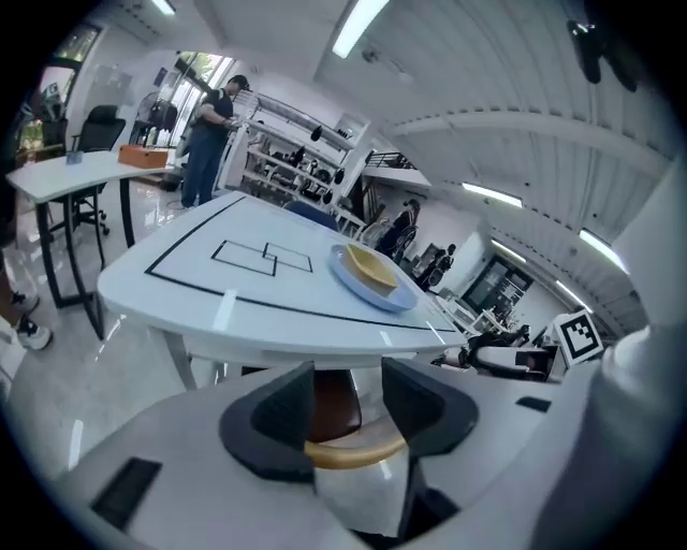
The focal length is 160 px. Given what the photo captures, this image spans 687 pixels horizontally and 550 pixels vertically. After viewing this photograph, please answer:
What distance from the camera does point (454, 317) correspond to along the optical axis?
1125mm

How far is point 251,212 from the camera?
0.377m

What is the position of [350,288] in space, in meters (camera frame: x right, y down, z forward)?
(0.010, 0.019, 0.313)

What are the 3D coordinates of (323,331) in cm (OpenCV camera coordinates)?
(-2.7, 6.5, 19.4)

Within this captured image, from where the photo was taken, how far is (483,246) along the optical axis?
13.306 ft

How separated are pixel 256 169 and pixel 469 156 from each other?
3.929 meters

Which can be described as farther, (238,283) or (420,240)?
(420,240)

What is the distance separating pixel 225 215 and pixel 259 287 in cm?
23.1

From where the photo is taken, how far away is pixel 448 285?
15.499 feet

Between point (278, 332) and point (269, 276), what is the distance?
94mm

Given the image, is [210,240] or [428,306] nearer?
[210,240]

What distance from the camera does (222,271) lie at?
0.176 m

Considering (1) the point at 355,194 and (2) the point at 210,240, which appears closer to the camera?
(2) the point at 210,240

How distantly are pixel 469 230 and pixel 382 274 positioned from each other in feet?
16.061

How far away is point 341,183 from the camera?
279.1cm

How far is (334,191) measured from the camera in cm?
283.3

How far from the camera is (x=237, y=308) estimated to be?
151 mm
